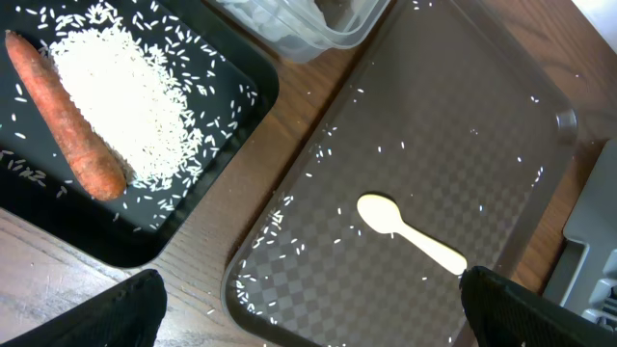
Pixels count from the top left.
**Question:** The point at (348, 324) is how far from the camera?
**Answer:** 321 mm

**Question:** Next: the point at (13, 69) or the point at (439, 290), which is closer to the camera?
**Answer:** The point at (13, 69)

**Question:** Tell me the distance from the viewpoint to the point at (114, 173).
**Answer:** 226 mm

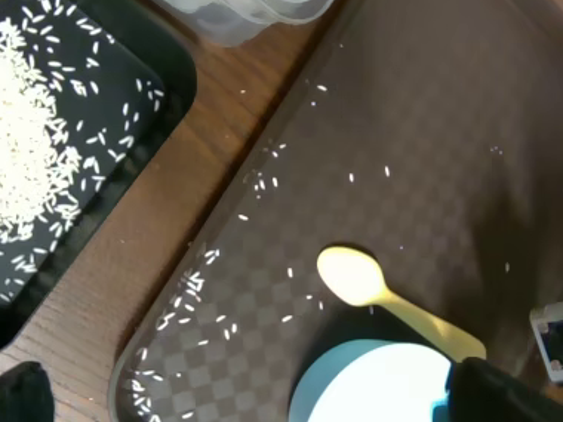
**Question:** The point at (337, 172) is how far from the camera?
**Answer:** 320 mm

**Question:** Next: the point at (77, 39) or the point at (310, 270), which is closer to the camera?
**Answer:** The point at (77, 39)

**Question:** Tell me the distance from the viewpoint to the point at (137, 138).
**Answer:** 270 mm

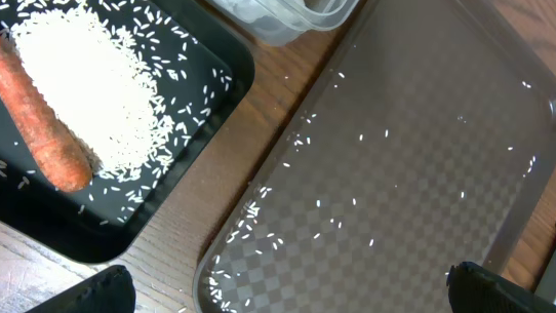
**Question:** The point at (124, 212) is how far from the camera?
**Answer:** 260 mm

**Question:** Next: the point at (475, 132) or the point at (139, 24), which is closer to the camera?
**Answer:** The point at (139, 24)

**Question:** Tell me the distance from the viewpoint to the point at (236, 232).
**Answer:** 287 mm

